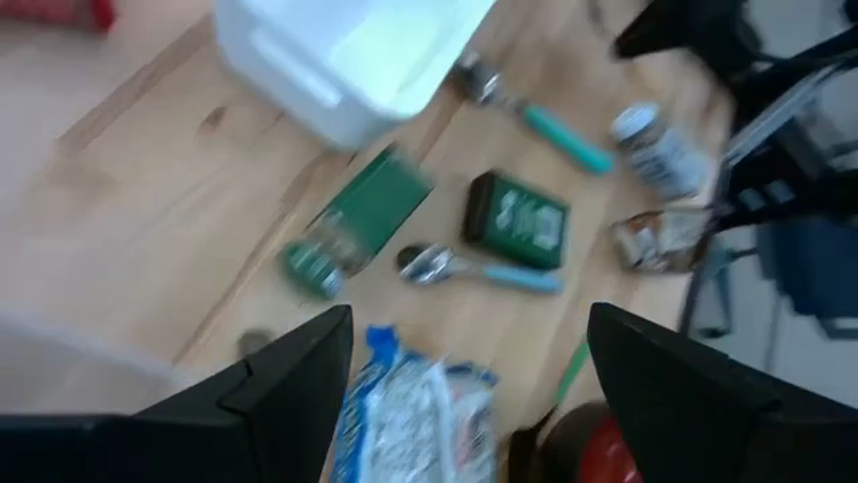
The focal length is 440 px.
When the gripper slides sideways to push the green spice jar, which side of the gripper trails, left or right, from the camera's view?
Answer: right
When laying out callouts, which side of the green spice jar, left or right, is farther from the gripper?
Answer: left
